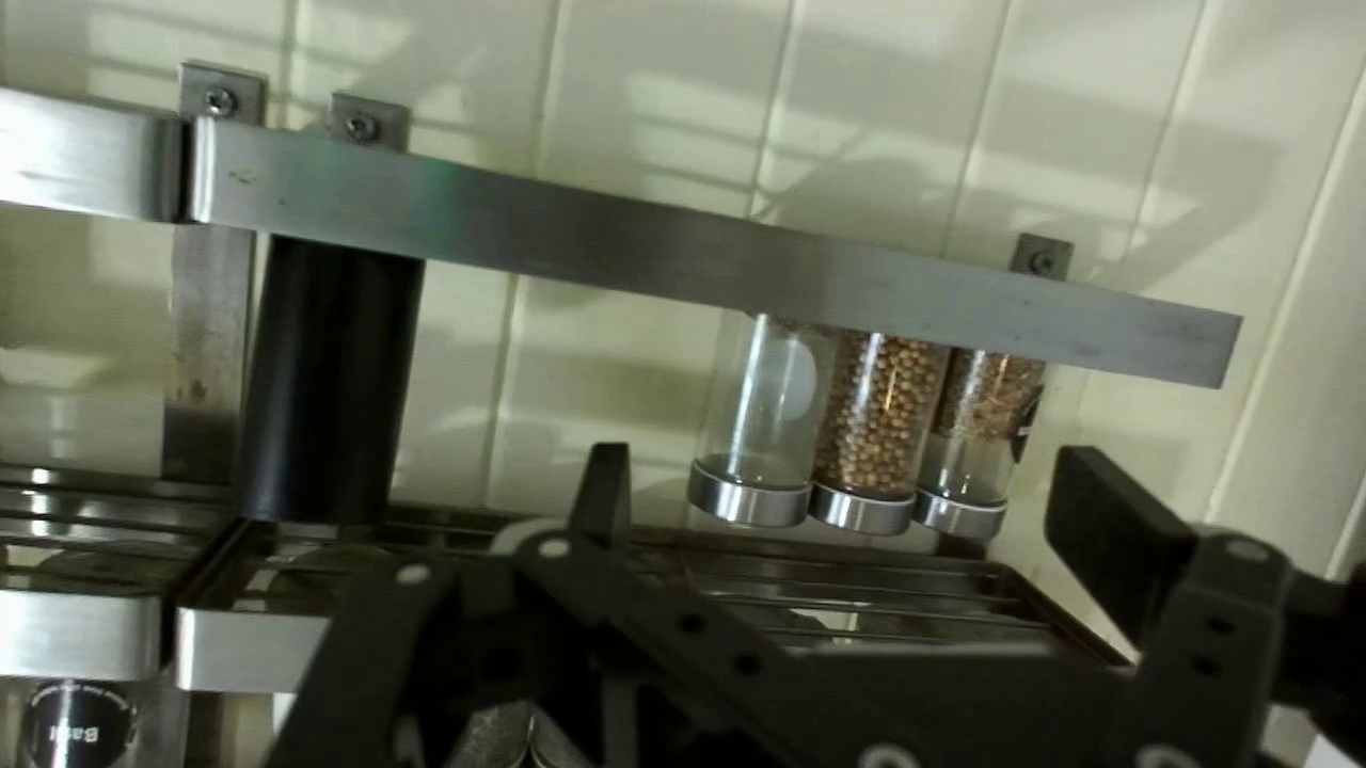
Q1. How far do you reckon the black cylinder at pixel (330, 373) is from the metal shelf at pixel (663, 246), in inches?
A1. About 3.7 inches.

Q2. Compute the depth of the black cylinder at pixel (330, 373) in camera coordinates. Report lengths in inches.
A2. The camera is 8.0 inches from the black cylinder at pixel (330, 373).

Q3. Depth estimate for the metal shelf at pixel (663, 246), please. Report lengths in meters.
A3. Maybe 0.211 meters.

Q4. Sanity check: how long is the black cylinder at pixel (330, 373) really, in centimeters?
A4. I make the black cylinder at pixel (330, 373) about 7.1 centimeters.

